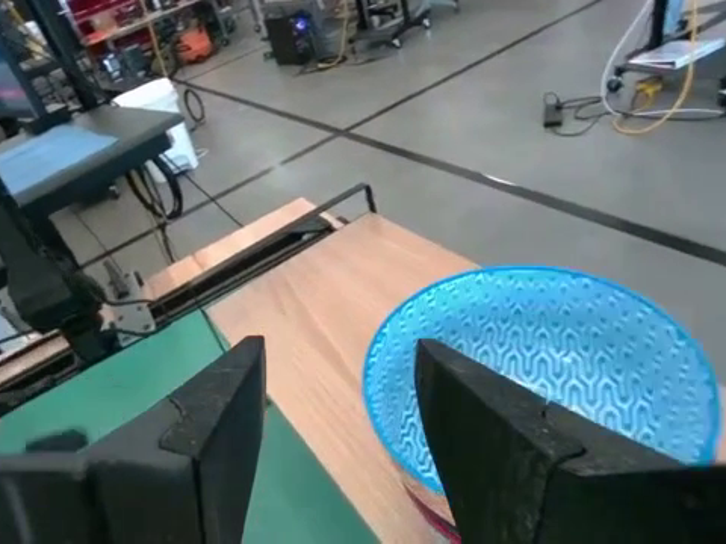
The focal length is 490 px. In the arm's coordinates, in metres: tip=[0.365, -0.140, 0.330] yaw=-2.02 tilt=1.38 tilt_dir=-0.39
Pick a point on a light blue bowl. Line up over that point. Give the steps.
Light blue bowl: at (551, 363)
Going straight down, the gripper lands: below the image
Offset right in the image ≈ 0.073 m
Offset up in the image ≈ 0.076 m
Image right, in the arm's axes = (cos(yaw), sin(yaw)) = (cos(-2.02), sin(-2.02)) = (-0.434, -0.901)
Image up, in the arm's axes = (-sin(yaw), cos(yaw)) = (0.901, -0.434)
Move = offset right · image right + offset up · image up = 0.073 · (-0.434, -0.901) + 0.076 · (0.901, -0.434) = (0.037, -0.099) m
Target = tip + move = (0.365, -0.140) + (0.037, -0.099) = (0.402, -0.239) m
Length of the move = √(0.037² + (-0.099)²) = 0.106 m
Already lined up (within 0.02 m)? 0.106 ≥ 0.02, so no
